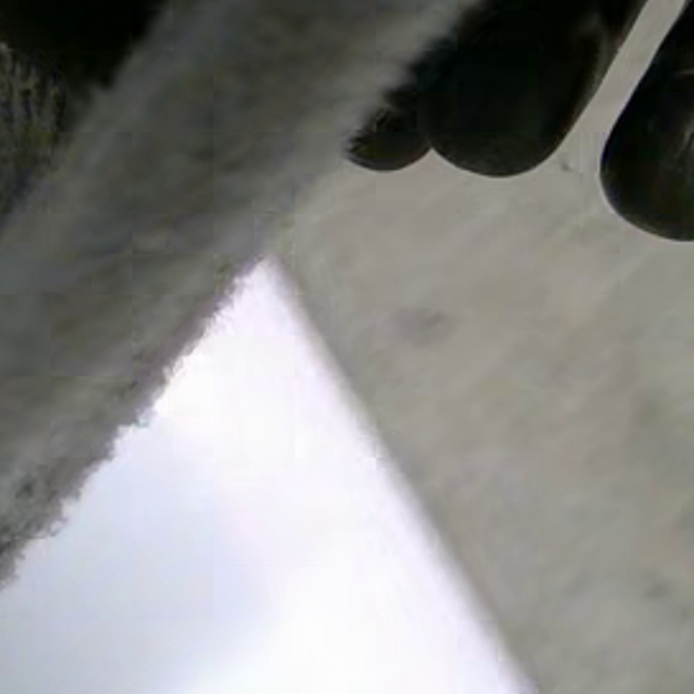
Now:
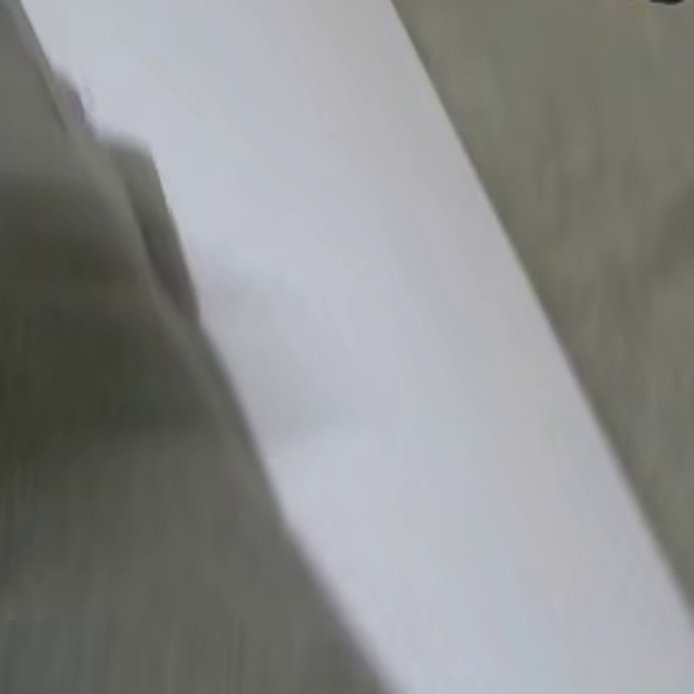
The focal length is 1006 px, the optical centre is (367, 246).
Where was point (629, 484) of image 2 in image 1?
[298, 305]
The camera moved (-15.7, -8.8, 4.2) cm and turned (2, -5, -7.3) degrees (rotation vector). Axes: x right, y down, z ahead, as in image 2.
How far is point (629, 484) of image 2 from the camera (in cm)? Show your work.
In image 1: (298, 305)
Lens distortion: small
Corrected for the turn = (298, 305) rotated by (-2, 5, 7.3) degrees = (376, 336)
Disparity in x = 376 - 629 = -253 px
Pixels from centre = 376 - 367 = 9 px
Depth = (focal length * move right - pixels from centre * move ahead) / disparity = (1006 * (-15.7) - 9 * 4.2) / (-253) = (-15794.2 - 37.8) / (-253) = -15832 / (-253) = 62.6 cm
